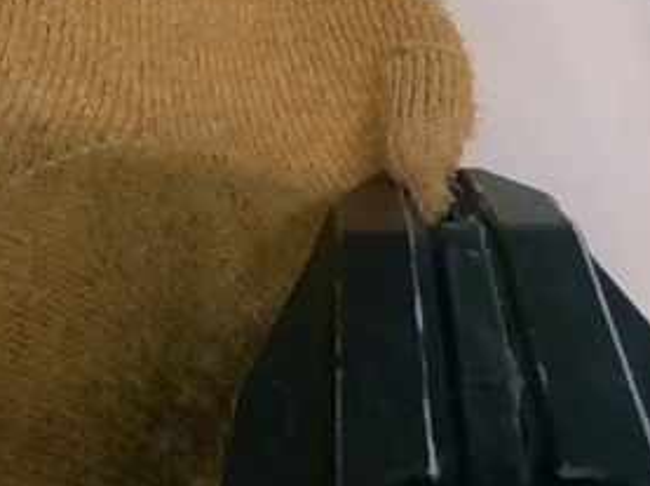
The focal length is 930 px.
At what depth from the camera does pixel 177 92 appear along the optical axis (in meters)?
0.095

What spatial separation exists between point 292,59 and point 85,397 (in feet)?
0.142

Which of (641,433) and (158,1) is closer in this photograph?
(641,433)

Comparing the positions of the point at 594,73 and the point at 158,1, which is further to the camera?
the point at 594,73

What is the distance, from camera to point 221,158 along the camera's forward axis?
0.095 metres

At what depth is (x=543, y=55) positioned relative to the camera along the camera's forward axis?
15.6 centimetres

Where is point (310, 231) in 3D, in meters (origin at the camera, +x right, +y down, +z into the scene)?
(-0.001, -0.001, 0.098)

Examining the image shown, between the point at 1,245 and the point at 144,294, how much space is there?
14 mm

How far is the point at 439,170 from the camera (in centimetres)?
9.7

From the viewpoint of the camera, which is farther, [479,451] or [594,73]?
[594,73]

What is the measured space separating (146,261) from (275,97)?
0.025 m

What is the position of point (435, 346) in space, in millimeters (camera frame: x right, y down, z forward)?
(8, 7, 68)

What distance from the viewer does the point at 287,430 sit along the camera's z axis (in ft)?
0.211

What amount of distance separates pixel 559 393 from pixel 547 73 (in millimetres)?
102

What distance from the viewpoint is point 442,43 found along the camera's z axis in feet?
0.350

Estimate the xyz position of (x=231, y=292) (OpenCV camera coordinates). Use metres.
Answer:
(-0.009, 0.005, 0.091)

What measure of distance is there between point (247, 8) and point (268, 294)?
3.3 cm

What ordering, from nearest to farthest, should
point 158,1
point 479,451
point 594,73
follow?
point 479,451, point 158,1, point 594,73

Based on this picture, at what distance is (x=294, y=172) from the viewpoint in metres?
0.099

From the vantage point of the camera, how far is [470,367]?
6.5cm

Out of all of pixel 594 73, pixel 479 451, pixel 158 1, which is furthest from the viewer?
pixel 594 73

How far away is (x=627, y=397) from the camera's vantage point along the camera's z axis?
6.4cm

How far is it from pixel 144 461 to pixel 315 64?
0.046 metres
